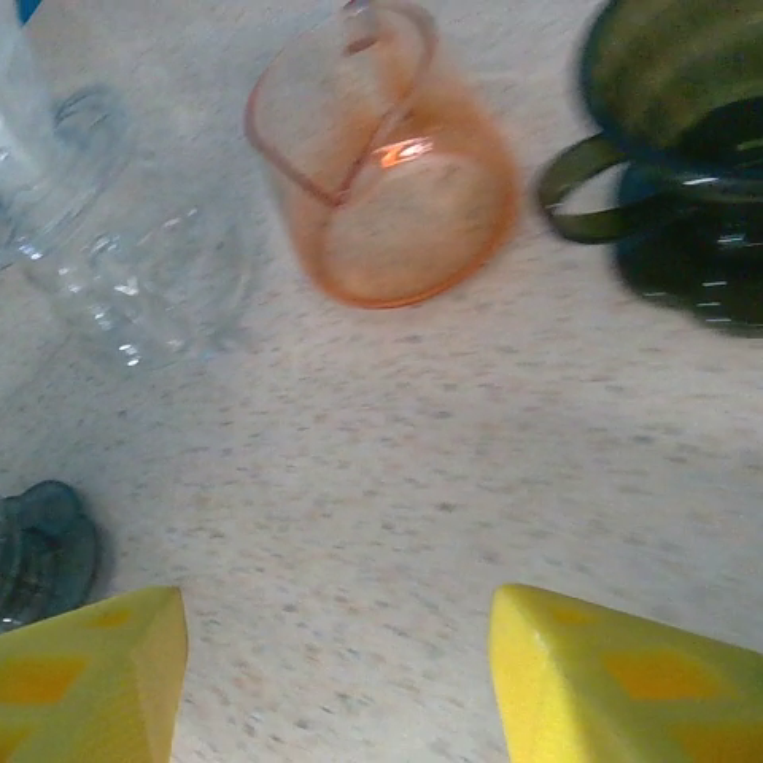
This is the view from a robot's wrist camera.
Q1. Would cropping away the right half of this picture keep the green dripper in view?
A1. no

Q2. In a horizontally flipped copy of this photo, which side would the orange cup be on compared with the green dripper, left or right?
A2. right

Q3. Were both items moved onto the same ray from the camera without changing their distances, which would be the occluded one, the green dripper or the orange cup?
A3. the orange cup

Q4. If you ran a tape measure from the lens to each object, which of the green dripper or the orange cup would give the larger reading?
A4. the orange cup

